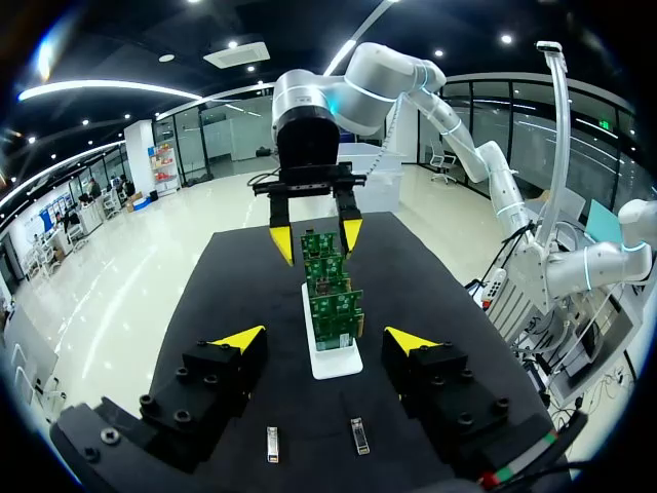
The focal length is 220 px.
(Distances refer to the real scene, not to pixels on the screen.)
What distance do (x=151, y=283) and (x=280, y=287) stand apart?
83.09 inches

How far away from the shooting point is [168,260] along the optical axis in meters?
2.00

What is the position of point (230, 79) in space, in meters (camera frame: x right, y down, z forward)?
(-2.280, -3.874, 3.366)

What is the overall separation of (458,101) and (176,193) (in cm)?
731.3

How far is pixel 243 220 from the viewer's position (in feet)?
8.89

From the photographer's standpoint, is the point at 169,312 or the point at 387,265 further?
the point at 169,312

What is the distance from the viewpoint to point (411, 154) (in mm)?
4989

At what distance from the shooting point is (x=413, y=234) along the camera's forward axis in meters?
0.68

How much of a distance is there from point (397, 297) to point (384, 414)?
0.26 m

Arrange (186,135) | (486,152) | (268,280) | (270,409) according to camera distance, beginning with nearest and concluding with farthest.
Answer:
(270,409) < (268,280) < (486,152) < (186,135)

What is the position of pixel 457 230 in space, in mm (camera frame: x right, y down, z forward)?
(1558, -240, 2332)

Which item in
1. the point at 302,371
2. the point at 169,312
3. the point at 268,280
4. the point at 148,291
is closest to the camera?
the point at 302,371

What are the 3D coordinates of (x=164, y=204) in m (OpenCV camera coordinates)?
(-3.834, -1.043, 3.835)

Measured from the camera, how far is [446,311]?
1.293 feet

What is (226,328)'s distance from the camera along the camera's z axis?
37.6 centimetres

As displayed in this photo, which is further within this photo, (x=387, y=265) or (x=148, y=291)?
(x=148, y=291)

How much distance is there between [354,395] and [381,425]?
6.4 centimetres

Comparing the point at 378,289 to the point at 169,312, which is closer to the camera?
the point at 378,289

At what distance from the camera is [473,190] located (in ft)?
12.75

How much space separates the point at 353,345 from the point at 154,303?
6.540 feet

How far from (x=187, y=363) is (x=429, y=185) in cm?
463.7

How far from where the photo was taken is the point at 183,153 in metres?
4.38

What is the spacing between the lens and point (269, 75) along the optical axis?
364.9cm
